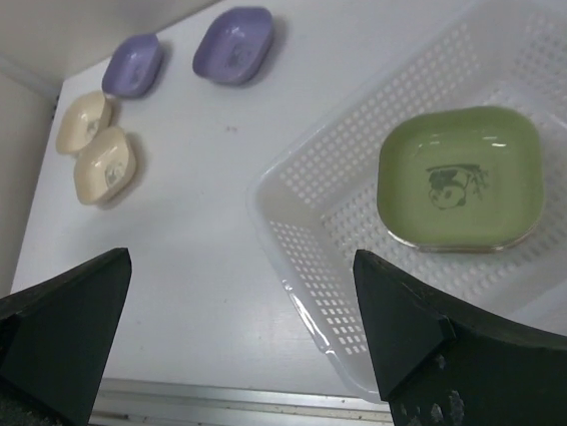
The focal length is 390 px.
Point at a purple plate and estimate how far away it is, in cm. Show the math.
Position in the image: (236, 42)
Edge pixels: (216, 82), (253, 7)
Span in pixels = sqrt((253 - 216)^2 + (82 - 7)^2) = 84 px
Real span: about 14.2 cm
Depth = focal length * real span / span in pixels = 390 * 14.2 / 84 = 65.9 cm
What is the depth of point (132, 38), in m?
0.835
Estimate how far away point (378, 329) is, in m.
0.120
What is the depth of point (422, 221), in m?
0.406
